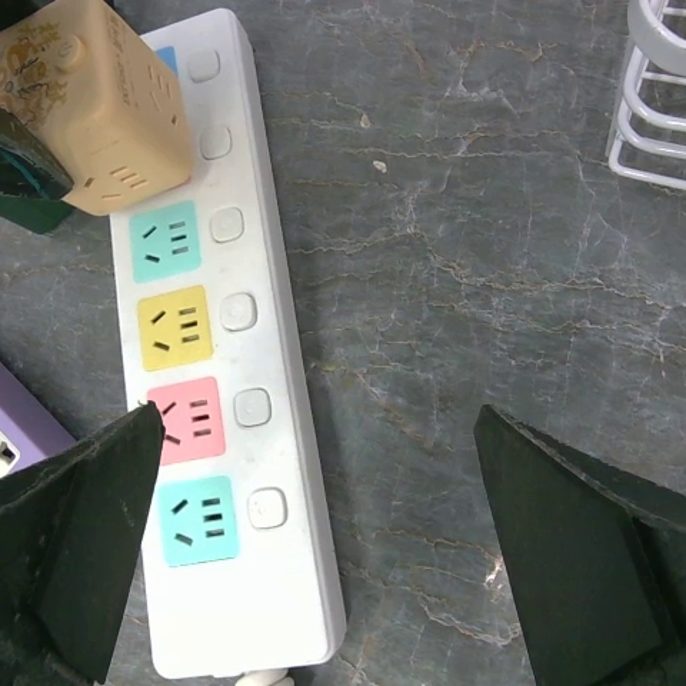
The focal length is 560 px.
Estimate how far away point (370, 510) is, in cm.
24.7
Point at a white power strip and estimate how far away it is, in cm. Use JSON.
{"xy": [240, 570], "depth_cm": 22.5}
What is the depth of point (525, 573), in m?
0.12
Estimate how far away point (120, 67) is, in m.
0.20
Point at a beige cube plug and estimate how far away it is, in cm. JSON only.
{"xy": [69, 70], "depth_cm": 19.4}
